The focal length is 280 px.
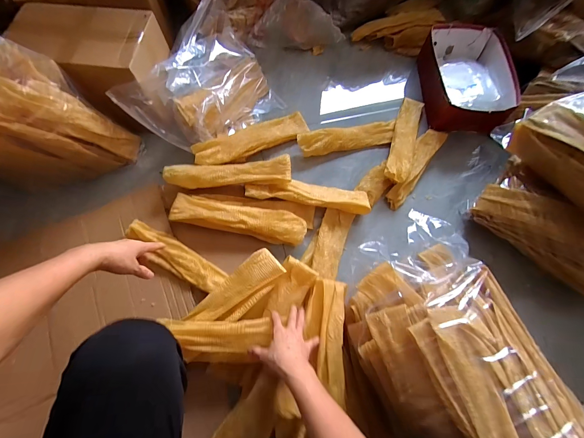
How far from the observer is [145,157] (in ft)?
2.70

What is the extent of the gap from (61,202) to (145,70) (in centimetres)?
43.6

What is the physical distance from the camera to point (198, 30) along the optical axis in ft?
2.60

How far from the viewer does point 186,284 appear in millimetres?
680

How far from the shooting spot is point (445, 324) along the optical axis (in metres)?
0.46

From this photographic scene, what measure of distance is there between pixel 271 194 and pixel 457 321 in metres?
0.48

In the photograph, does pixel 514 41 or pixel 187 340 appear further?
pixel 514 41

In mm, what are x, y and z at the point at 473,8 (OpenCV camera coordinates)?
(611, -709, 949)

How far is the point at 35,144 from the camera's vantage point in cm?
57.9

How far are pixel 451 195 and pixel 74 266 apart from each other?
2.758 feet

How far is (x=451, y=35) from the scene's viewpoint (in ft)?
2.98

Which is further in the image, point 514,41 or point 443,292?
point 514,41

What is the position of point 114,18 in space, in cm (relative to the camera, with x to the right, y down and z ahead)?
(-44.0, -49.7, 69.8)

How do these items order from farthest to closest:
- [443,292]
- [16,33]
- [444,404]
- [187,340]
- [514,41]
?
[514,41] → [16,33] → [187,340] → [443,292] → [444,404]

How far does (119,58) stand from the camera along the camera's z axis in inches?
25.92

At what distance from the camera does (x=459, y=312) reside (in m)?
0.47

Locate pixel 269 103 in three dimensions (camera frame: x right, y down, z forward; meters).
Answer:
(-0.072, -0.366, 0.889)

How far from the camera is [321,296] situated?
58.1 centimetres

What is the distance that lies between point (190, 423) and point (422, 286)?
1.770 ft

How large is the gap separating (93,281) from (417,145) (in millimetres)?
932

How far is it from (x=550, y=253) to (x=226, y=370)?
769 mm

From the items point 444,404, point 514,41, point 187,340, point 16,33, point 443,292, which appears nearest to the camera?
point 444,404

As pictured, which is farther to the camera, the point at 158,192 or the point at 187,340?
the point at 158,192
